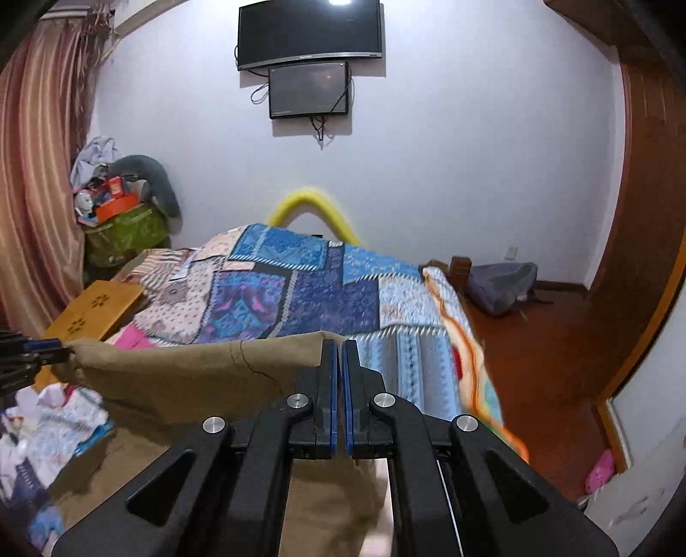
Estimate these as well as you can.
[INFO] the spot at (260, 273)/the spot at (455, 106) closer to camera: the spot at (260, 273)
[INFO] the spot at (483, 207) to the spot at (455, 106) dist: 576 mm
[INFO] camera depth of the spot at (483, 207): 1268 mm
[INFO] nearest pick (the spot at (187, 137), the spot at (434, 275)): the spot at (434, 275)
[INFO] the spot at (355, 204) distance from viewpoint: 1357 mm
[INFO] range to the spot at (221, 157): 1267 mm
[INFO] d(the spot at (260, 273), the spot at (221, 157)): 1051 mm
